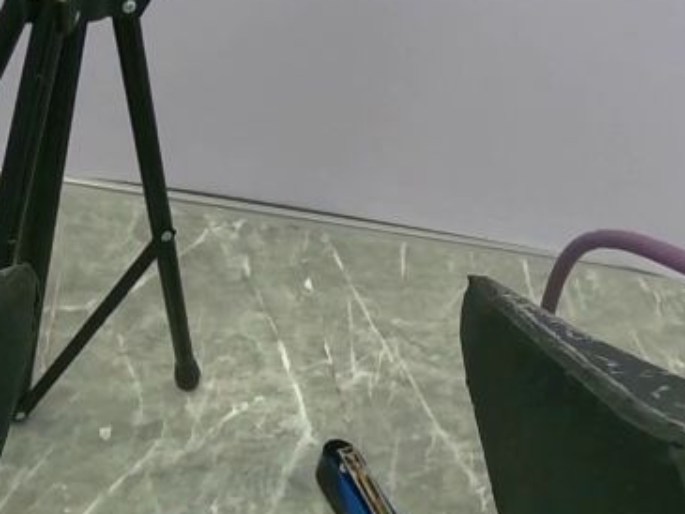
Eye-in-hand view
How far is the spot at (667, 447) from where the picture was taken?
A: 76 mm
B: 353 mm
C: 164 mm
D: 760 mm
A

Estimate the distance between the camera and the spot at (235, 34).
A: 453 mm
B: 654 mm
B

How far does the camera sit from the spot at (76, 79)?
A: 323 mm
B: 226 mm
A

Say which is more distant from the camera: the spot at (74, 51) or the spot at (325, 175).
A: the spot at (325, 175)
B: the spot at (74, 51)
A

